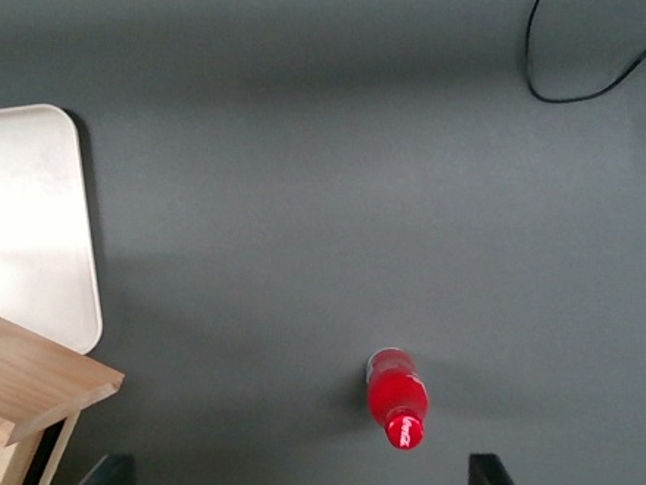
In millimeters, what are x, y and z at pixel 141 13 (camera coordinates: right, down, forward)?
(-189, -238, 600)

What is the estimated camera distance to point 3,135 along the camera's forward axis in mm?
609

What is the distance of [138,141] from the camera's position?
23.71 inches

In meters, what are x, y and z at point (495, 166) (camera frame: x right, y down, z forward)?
(0.179, -0.079, 0.586)

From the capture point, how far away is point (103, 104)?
0.603 metres

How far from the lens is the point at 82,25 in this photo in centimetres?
60.3

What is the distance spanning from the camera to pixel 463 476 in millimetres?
591

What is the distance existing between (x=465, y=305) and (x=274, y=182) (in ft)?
0.780

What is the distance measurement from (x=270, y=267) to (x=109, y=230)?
0.177 metres

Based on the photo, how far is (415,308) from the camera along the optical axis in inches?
23.28

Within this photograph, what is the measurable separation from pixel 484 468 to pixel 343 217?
474 mm

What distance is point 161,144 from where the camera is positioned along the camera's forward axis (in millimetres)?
601

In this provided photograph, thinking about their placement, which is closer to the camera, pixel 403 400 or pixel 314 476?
pixel 403 400

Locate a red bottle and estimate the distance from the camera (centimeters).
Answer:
(394, 397), 45.0 centimeters

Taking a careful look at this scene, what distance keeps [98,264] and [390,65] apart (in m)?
0.372

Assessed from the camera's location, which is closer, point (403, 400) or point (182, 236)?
point (403, 400)

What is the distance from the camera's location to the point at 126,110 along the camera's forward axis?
60.2cm
